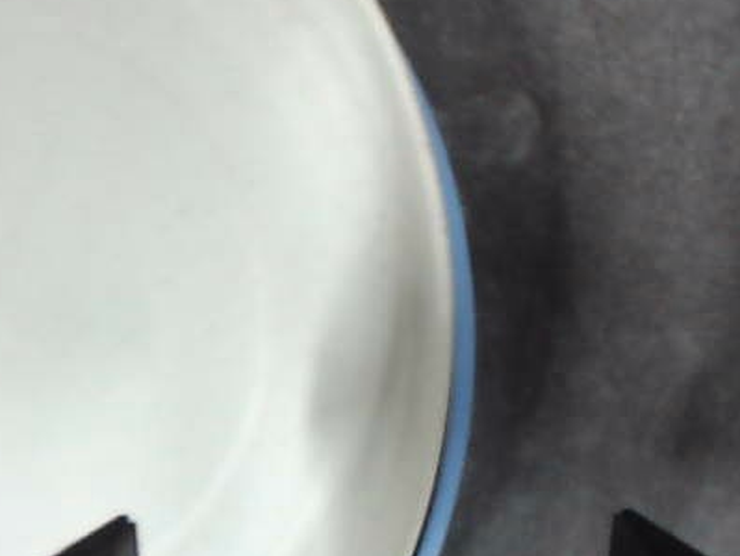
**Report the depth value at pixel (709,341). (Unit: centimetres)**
14.4

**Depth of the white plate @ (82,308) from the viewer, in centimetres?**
17.6

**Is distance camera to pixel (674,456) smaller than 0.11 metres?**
no

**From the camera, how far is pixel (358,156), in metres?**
0.152

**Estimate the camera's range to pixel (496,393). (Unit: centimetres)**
15.4

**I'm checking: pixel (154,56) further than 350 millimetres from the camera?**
no

